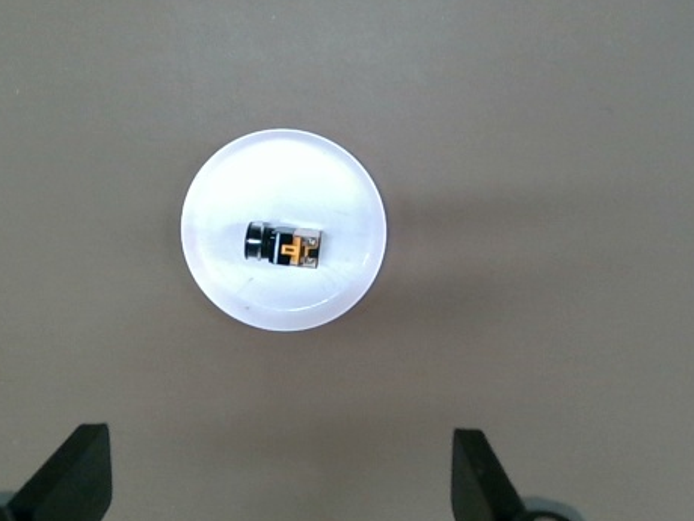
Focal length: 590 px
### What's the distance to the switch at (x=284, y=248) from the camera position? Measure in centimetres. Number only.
51.1

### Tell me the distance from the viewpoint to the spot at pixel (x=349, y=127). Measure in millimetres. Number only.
523

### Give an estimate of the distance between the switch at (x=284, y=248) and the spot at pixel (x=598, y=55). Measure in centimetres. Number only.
32.4

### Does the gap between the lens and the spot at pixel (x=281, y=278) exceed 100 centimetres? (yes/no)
no

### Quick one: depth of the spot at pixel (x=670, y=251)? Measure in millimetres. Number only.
551

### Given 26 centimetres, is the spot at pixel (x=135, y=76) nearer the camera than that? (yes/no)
no

